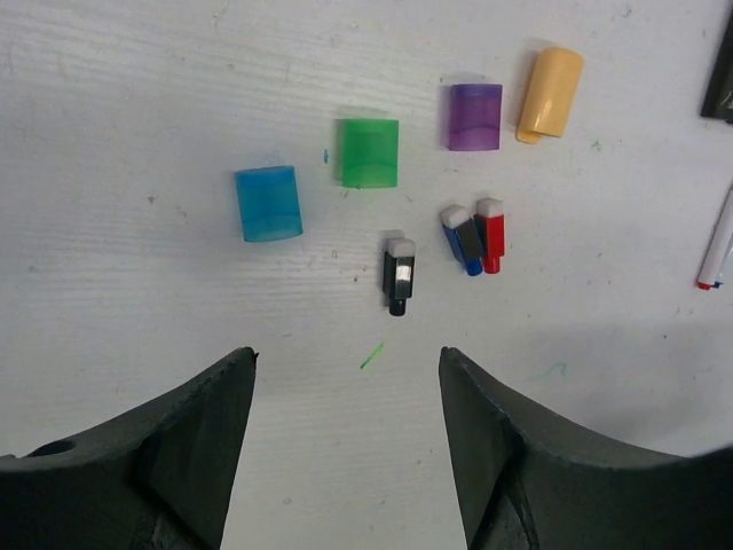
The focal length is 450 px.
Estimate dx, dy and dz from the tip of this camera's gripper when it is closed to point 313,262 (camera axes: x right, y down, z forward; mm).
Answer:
(-22, -32, 74)

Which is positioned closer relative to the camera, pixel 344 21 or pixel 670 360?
pixel 344 21

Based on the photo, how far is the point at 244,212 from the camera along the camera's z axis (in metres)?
0.19

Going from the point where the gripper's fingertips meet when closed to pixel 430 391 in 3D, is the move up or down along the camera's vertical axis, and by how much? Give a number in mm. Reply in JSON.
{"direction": "down", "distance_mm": 45}

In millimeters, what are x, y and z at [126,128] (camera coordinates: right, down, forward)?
(-99, -60, 177)

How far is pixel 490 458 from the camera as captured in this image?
90mm

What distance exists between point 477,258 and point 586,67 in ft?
0.39

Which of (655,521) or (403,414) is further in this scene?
(403,414)

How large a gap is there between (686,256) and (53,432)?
39.6cm

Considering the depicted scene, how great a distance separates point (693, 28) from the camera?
251mm

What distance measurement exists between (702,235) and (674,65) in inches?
4.81

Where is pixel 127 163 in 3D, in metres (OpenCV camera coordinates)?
(-0.101, -0.047, 0.181)

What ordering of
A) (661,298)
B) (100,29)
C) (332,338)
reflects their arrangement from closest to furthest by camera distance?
(100,29)
(332,338)
(661,298)

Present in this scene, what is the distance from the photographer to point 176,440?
0.278ft

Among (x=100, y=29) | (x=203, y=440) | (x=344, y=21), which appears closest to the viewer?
(x=203, y=440)

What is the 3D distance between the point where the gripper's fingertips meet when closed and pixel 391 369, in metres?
0.12

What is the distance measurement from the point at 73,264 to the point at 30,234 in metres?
0.02

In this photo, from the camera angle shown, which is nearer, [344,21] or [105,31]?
[105,31]

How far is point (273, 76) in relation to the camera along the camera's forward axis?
18.8 centimetres

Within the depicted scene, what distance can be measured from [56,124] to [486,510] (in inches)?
7.75

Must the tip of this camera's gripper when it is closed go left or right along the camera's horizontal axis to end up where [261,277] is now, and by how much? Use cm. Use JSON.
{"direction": "left", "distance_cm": 4.6}

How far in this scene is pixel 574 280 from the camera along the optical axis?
0.931 ft

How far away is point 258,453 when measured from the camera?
24.8 cm

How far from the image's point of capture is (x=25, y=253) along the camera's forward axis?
0.592 feet

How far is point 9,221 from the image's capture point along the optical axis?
0.17 meters

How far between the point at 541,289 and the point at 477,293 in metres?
0.05

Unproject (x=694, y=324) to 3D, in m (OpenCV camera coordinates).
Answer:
(0.247, 0.035, 0.340)
